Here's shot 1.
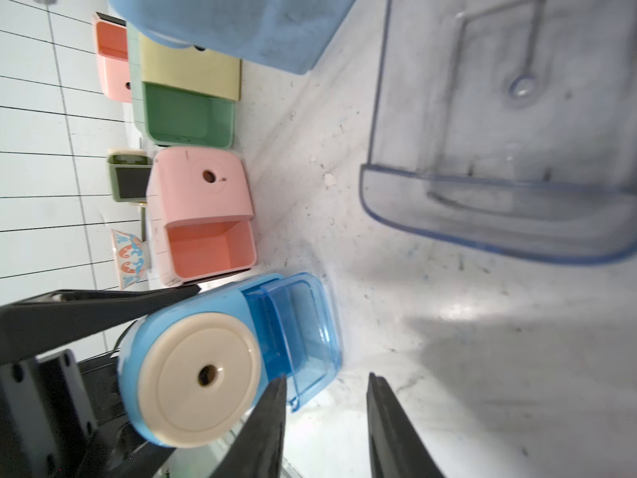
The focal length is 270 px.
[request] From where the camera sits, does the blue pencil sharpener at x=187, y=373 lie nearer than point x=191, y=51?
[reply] yes
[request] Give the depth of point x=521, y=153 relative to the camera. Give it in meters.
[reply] Somewhere near 0.070 meters.
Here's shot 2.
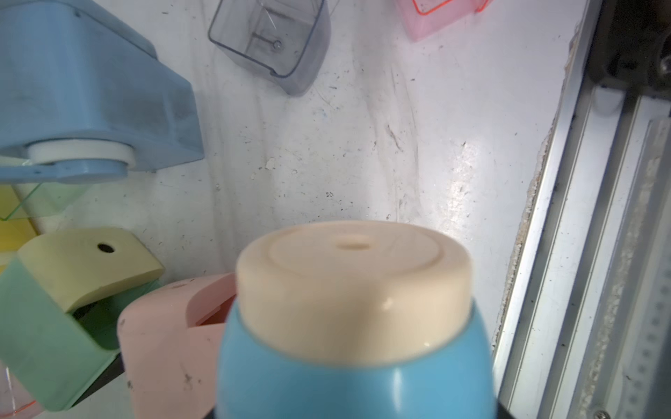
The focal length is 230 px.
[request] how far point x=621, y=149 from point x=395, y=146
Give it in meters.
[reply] The distance is about 0.151 meters.
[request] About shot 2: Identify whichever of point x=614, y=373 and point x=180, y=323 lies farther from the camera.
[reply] My answer is point x=614, y=373.
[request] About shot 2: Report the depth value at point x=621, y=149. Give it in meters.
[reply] About 0.159 meters.
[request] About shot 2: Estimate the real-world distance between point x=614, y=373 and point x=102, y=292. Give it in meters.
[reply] Best guess: 0.333 meters.
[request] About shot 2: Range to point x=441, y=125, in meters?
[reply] I'd say 0.162 meters.
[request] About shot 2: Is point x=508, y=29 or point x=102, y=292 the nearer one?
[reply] Point x=102, y=292 is the nearer one.
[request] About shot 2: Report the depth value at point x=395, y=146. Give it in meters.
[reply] That's 0.164 meters.
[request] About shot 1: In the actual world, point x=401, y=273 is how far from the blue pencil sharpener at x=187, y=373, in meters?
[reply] My estimate is 0.096 meters.
